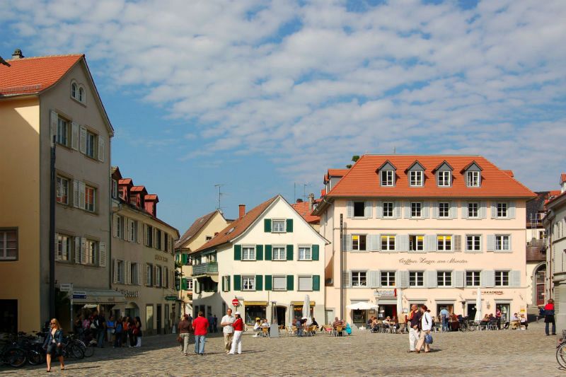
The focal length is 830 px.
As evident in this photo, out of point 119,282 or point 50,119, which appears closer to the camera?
point 50,119

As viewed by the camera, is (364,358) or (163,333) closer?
(364,358)

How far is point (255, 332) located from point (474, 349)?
20.8 meters

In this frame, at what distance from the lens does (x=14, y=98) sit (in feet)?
117

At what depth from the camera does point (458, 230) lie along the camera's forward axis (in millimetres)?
67500

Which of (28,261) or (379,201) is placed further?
(379,201)

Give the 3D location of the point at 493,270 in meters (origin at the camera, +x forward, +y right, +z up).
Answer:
(67.25, 17.09, -6.67)

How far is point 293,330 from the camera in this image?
5203 centimetres

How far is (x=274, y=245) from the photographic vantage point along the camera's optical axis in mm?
67875

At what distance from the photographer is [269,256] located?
67750 mm

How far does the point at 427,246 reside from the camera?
67.2 meters

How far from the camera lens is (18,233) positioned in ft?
115

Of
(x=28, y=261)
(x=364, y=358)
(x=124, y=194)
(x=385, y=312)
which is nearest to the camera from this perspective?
(x=364, y=358)

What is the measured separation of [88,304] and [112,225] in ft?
22.0

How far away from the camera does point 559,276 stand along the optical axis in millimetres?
57375

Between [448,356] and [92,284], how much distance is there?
2078 cm

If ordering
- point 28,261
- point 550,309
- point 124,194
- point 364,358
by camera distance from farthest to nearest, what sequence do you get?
point 124,194, point 550,309, point 28,261, point 364,358

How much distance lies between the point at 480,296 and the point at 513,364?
40.6m

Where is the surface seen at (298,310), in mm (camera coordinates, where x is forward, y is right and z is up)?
(67500, 1298, -9977)

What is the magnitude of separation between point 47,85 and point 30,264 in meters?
7.90

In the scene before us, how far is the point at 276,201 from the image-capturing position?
6825cm

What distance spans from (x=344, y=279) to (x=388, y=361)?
40685mm

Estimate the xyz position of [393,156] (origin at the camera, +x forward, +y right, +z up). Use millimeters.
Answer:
(71062, 9502, 2732)
